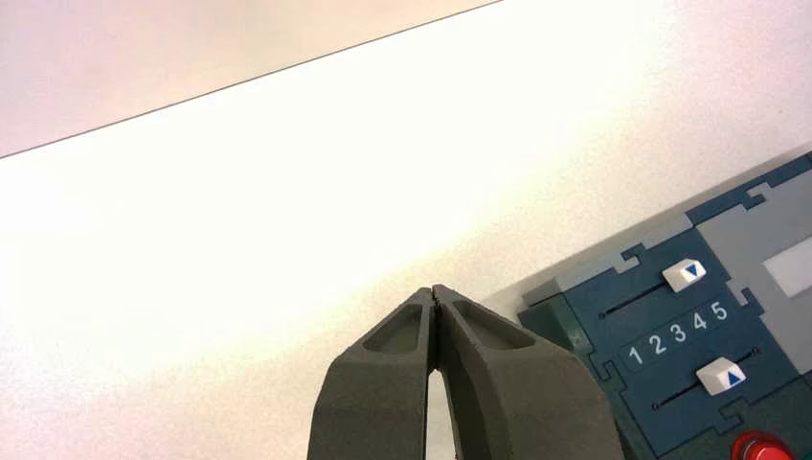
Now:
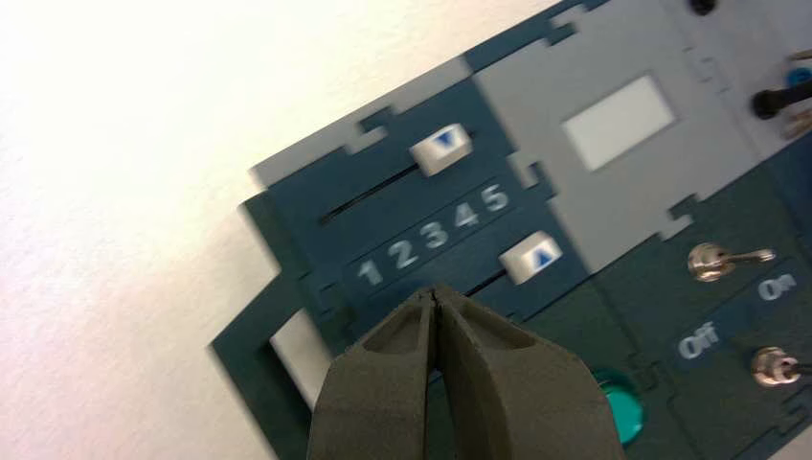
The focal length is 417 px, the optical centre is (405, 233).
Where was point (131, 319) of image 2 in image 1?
hidden
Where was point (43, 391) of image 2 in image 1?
hidden
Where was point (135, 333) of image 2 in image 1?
hidden
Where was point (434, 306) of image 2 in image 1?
on the gripper
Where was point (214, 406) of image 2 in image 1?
hidden
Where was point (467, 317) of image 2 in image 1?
on the gripper
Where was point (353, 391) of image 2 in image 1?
on the gripper
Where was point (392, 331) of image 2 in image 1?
on the gripper
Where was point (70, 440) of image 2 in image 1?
hidden
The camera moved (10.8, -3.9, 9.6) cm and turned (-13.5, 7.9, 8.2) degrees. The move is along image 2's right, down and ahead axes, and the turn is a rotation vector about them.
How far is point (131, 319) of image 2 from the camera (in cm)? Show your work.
In image 1: hidden, so can't triangulate
Depth by eye ≈ 15.9 cm
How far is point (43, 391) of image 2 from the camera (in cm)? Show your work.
In image 1: hidden, so can't triangulate
Depth by eye ≈ 15.4 cm
